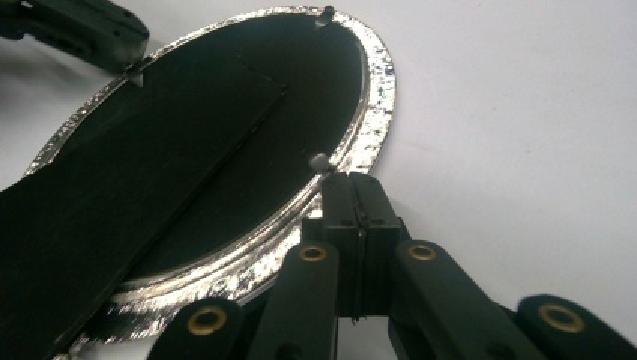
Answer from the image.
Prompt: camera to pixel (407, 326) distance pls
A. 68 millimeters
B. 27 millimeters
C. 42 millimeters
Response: A

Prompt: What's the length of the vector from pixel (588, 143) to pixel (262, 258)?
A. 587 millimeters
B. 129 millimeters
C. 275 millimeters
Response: B

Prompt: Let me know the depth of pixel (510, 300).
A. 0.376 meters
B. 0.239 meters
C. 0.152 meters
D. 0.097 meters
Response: D

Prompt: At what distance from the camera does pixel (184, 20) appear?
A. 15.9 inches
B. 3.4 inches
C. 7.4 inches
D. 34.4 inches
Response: C

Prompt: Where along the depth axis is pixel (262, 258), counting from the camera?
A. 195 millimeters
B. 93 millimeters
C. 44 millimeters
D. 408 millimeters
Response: B

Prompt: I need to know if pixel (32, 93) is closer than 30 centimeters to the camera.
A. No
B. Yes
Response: B

